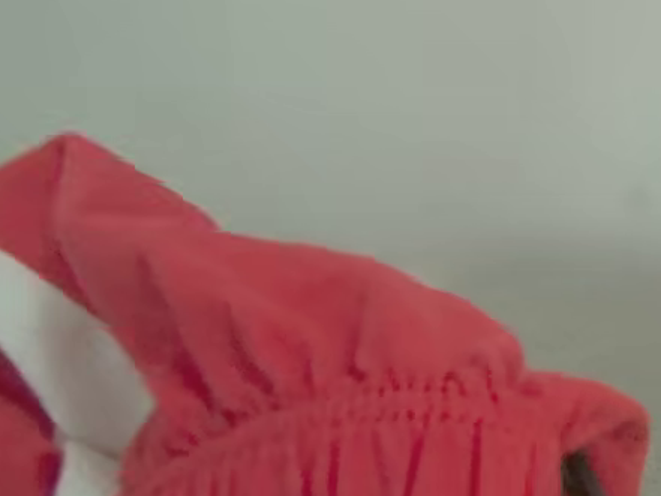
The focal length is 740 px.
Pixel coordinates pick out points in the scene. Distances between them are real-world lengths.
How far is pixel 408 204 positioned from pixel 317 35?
0.161 m

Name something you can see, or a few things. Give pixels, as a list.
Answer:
- clothing [279, 457]

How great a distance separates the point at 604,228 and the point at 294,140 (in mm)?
352

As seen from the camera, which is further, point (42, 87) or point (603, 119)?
point (603, 119)

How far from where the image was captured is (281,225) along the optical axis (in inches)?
23.50

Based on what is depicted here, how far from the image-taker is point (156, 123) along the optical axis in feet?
1.712

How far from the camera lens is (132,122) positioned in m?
0.515

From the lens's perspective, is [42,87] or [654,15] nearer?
[42,87]

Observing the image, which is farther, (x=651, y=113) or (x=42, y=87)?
(x=651, y=113)

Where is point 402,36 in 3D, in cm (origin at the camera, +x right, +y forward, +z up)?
(5.1, 54.9, 14.6)

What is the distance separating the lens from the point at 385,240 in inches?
25.26

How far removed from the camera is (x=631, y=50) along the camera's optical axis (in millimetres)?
623

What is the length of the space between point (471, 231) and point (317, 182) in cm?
16.0

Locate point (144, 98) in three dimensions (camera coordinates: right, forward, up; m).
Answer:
(-0.110, 0.510, 0.088)

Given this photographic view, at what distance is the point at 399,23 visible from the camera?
54.2 centimetres

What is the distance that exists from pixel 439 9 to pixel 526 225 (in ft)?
0.753

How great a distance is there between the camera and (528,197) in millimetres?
674

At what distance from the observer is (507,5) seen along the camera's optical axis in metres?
0.561
